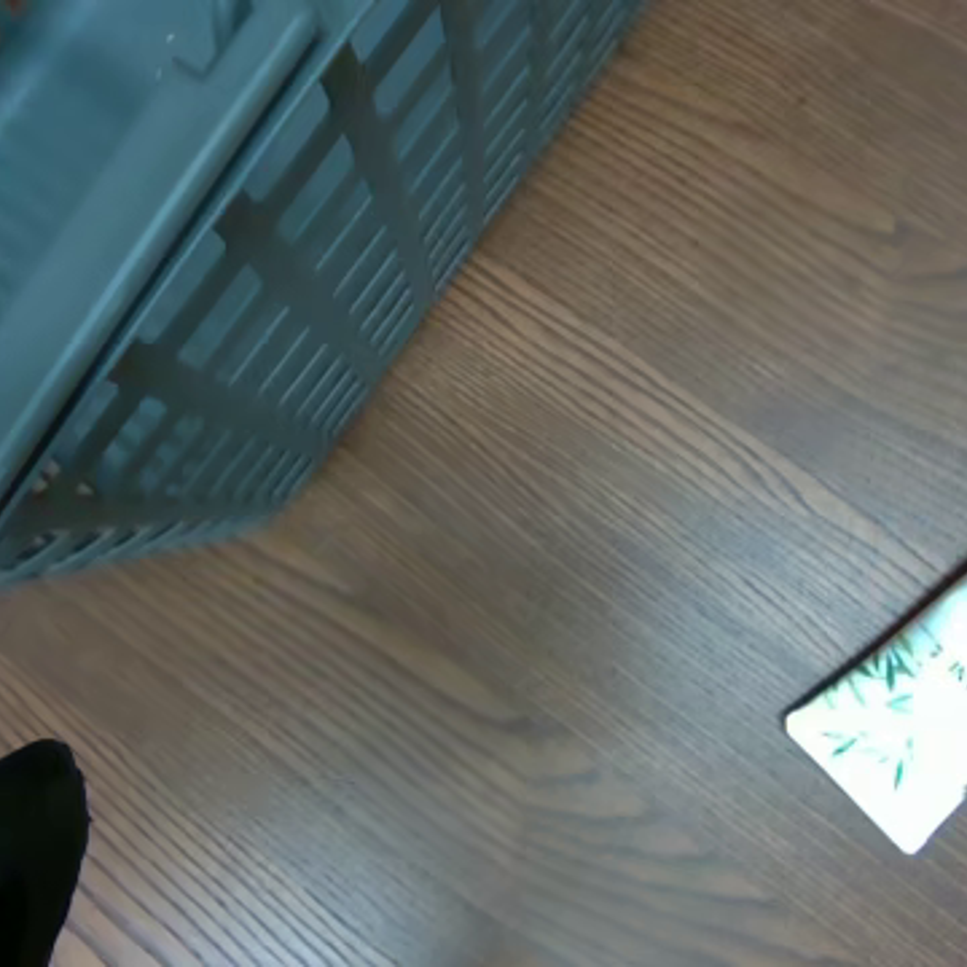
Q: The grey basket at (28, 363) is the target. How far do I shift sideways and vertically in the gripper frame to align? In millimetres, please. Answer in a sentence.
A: In the gripper's own frame, pointing the fingers straight at the grey basket at (28, 363) calls for a shift of 79 millimetres left and 29 millimetres up.
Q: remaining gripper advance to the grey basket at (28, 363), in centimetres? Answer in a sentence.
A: Only counting the approach direction, the grey basket at (28, 363) is forward of the fingertip plane by 6.2 centimetres.
